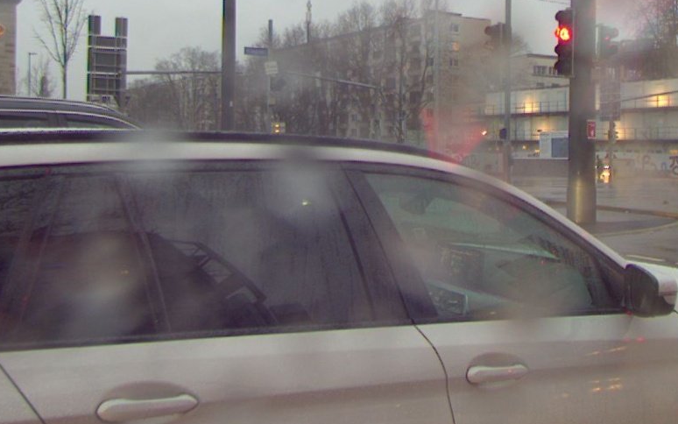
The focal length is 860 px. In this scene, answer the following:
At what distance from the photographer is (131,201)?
217 cm

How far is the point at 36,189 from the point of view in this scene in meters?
2.01

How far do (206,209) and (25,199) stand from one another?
497 mm

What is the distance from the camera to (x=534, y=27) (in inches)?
592

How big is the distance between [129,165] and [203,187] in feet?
0.68

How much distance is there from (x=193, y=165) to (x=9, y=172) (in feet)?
1.49

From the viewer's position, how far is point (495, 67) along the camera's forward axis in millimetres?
15838

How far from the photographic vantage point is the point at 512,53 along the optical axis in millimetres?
15179

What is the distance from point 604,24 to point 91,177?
13.7 m

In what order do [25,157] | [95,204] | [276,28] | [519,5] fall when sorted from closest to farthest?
1. [25,157]
2. [95,204]
3. [519,5]
4. [276,28]

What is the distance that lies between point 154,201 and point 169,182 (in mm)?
65

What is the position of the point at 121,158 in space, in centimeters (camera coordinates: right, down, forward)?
(-53, -13, 209)

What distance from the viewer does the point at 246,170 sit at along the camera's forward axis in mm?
2291

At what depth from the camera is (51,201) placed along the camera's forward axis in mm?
1997

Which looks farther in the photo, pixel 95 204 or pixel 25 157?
pixel 95 204

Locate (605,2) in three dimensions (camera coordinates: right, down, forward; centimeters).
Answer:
(446, -337, 1429)

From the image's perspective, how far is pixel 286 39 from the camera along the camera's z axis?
2308 cm

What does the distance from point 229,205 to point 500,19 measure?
577 inches

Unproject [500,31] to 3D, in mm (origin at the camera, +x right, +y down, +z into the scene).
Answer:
(3019, -3242, 15950)

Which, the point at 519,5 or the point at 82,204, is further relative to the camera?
the point at 519,5

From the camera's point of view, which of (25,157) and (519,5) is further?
(519,5)

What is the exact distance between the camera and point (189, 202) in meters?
2.20

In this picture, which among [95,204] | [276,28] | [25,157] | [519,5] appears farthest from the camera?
[276,28]
